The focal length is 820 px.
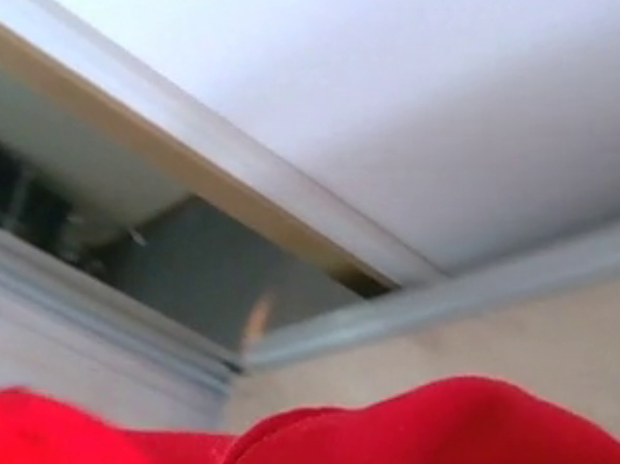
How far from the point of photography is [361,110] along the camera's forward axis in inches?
26.28

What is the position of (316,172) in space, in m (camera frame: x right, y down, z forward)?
(0.006, -0.053, 0.760)

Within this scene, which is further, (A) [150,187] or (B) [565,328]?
(A) [150,187]

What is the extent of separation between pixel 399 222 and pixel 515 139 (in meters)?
0.176

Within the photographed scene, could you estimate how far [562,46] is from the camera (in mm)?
557

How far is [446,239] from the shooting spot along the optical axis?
79.5 centimetres

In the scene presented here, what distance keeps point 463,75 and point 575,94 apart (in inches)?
3.18

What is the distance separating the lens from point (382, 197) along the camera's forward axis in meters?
0.766

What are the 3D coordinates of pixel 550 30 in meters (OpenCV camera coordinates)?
(0.159, -0.133, 0.548)

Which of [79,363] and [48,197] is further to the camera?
[48,197]

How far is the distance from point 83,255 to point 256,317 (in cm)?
200.6

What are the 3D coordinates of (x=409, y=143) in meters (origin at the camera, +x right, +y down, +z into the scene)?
(0.083, -0.072, 0.688)

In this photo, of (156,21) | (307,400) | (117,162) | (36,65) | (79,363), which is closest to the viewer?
(156,21)

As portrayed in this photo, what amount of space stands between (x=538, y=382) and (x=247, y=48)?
333mm

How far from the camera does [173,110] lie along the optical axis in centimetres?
72.9

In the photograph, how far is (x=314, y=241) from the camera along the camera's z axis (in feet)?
2.791

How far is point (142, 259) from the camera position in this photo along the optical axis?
4.044 metres

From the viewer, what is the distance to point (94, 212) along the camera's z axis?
12.974 ft

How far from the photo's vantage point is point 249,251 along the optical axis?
307.4 cm

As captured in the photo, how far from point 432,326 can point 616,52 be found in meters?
0.280

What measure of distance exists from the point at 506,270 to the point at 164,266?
3.175 meters

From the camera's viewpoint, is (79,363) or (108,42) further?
(79,363)

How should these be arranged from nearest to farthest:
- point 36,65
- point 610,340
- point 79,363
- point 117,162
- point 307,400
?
point 610,340 → point 36,65 → point 307,400 → point 79,363 → point 117,162
